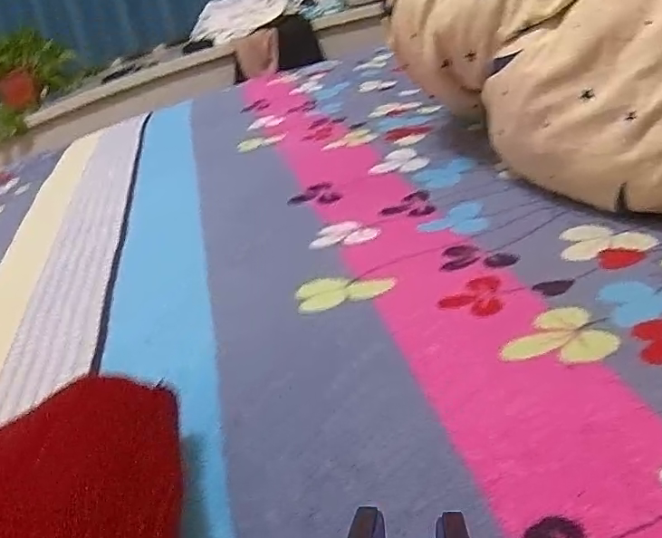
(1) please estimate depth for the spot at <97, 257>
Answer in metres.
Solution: From where the picture was taken, the spot at <97, 257> is about 0.752 metres away.
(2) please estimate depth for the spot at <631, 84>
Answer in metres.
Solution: From where the picture was taken, the spot at <631, 84> is about 0.492 metres away.
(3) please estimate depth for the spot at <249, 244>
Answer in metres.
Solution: From where the picture was taken, the spot at <249, 244> is about 0.672 metres away.
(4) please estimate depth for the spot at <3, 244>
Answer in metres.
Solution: From where the picture was taken, the spot at <3, 244> is about 0.940 metres away.
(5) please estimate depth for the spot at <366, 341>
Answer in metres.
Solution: From where the picture was taken, the spot at <366, 341> is about 0.459 metres away.
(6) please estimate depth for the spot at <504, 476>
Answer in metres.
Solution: From where the picture was taken, the spot at <504, 476> is about 0.313 metres away.
